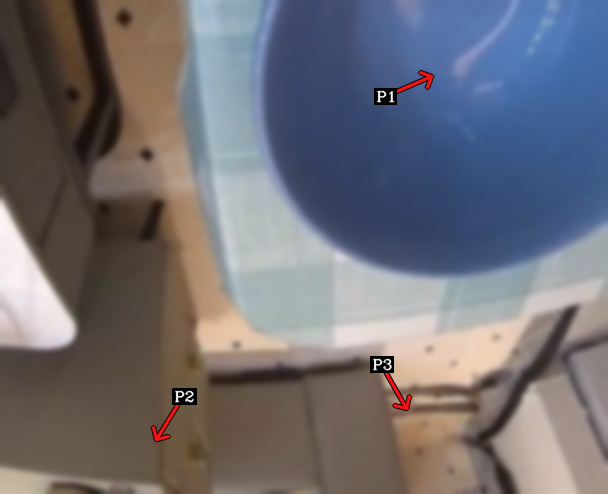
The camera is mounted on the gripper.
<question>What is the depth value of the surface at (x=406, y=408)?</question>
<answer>64.3 inches.</answer>
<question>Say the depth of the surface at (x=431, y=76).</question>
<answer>7.7 inches.</answer>
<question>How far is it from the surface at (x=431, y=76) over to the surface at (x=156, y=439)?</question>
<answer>20.3 inches.</answer>
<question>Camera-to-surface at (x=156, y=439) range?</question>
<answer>21.9 inches.</answer>
